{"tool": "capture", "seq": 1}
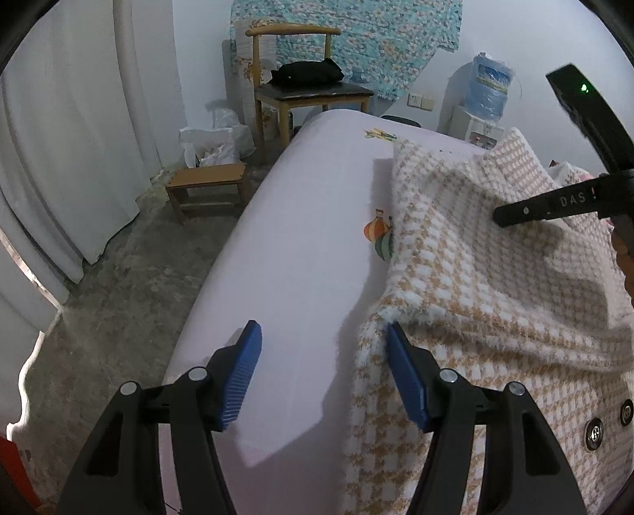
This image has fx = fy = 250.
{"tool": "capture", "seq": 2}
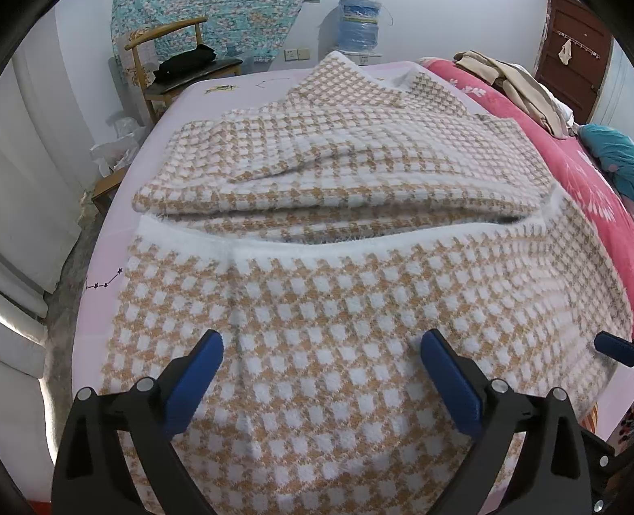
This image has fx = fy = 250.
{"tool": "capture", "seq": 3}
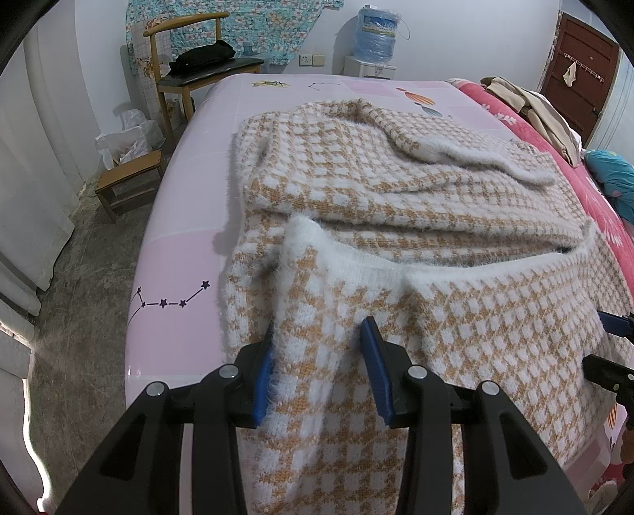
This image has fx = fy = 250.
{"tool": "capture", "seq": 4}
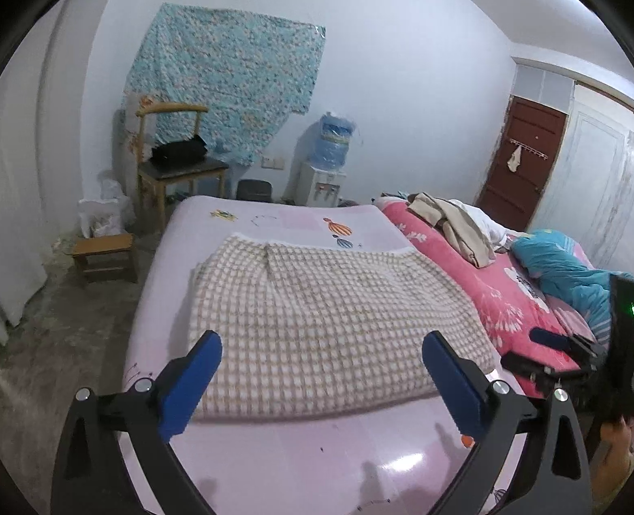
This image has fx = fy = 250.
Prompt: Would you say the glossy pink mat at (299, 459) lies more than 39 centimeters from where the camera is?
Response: No.

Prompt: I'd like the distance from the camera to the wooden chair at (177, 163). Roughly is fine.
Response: 99 centimeters from the camera.

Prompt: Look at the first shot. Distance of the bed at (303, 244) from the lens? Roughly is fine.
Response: About 17 centimeters from the camera.

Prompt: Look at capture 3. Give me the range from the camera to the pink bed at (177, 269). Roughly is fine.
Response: I'd say 15 centimeters.

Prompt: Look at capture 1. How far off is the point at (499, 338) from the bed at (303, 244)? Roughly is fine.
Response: About 14 centimeters.

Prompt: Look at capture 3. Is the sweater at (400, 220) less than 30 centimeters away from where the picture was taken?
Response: Yes.

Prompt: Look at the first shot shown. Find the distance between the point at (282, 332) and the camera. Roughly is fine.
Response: About 13 centimeters.

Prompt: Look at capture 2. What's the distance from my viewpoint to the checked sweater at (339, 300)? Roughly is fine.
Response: 12 centimeters from the camera.

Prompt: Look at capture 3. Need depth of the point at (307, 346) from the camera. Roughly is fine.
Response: It's about 9 centimeters away.

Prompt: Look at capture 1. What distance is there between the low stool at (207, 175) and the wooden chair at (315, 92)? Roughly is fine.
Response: approx 49 centimeters

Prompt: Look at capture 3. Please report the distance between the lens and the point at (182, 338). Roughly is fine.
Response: The camera is 12 centimeters from the point at (182, 338).

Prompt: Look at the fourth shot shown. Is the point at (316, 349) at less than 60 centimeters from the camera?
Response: Yes.

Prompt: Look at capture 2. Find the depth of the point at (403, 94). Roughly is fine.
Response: 27 centimeters, roughly.

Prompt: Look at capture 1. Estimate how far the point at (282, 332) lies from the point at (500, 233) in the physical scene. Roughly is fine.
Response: Best guess: 20 centimeters.

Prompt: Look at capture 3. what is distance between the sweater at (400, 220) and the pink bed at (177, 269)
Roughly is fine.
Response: approx 14 centimeters

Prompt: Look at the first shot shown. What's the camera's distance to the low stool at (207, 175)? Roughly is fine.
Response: I'd say 81 centimeters.

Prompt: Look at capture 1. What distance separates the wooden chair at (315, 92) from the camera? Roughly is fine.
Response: I'd say 75 centimeters.

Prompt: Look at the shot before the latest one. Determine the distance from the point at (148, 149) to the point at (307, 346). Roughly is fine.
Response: It's about 133 centimeters.

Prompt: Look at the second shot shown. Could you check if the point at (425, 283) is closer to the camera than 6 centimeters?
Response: No.

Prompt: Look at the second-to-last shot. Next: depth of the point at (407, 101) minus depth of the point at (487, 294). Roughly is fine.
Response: It's 26 centimeters farther away.

